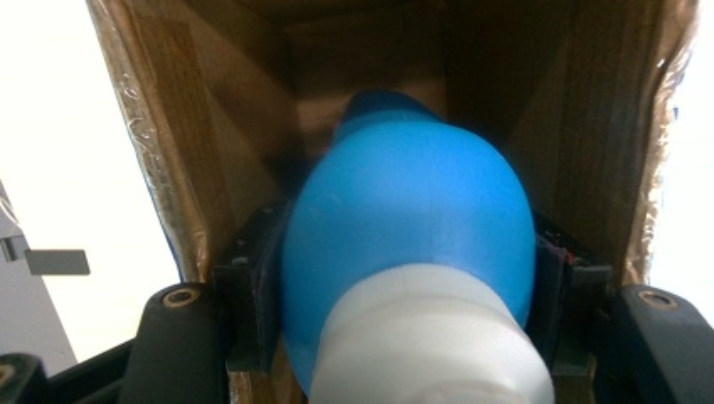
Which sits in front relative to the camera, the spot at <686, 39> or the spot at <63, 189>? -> The spot at <686, 39> is closest.
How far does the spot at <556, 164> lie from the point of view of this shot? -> Roughly 112 millimeters from the viewpoint.
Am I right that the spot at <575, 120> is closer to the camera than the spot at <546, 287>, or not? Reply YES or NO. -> NO
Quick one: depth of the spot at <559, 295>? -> 74 millimeters.
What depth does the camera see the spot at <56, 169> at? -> Somewhere near 259 millimeters.
